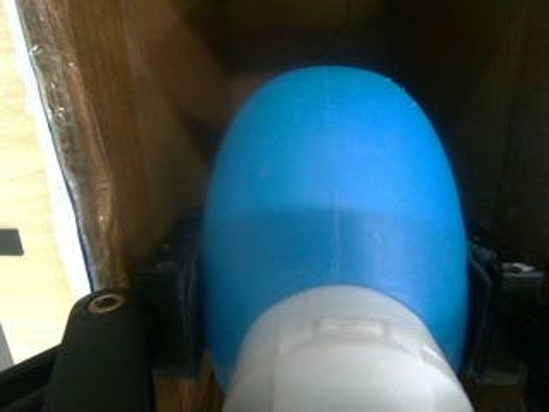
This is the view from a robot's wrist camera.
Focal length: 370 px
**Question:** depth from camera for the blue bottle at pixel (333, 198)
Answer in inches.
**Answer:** 2.9 inches.

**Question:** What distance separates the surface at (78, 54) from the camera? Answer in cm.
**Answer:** 7.1 centimetres.

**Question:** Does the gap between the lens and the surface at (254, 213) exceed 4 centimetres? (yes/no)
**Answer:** Yes.

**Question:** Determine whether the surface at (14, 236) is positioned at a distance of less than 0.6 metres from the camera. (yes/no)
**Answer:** Yes.

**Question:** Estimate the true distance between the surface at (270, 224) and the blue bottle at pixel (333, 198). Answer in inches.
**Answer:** 0.5 inches.

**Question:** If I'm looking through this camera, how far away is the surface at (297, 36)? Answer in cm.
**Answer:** 21.4 centimetres.

